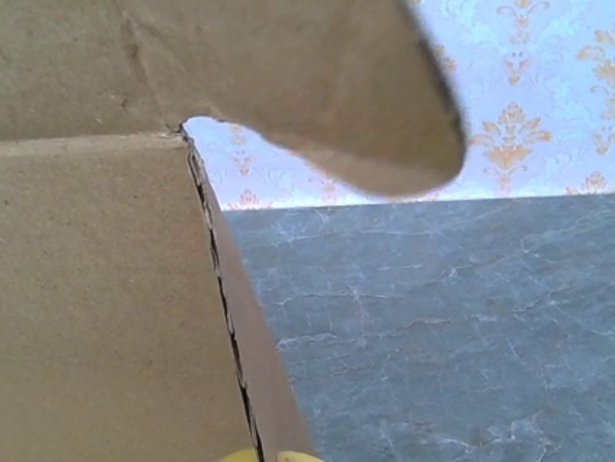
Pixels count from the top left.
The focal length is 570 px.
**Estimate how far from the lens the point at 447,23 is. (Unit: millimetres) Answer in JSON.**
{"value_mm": 410}

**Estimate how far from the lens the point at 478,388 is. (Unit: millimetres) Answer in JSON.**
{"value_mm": 307}

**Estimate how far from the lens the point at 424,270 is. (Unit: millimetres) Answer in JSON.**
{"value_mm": 392}

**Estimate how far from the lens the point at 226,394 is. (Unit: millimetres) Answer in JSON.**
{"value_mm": 124}

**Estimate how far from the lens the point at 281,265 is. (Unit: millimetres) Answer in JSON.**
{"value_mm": 414}

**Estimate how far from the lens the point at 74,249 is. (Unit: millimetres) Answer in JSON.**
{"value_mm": 102}

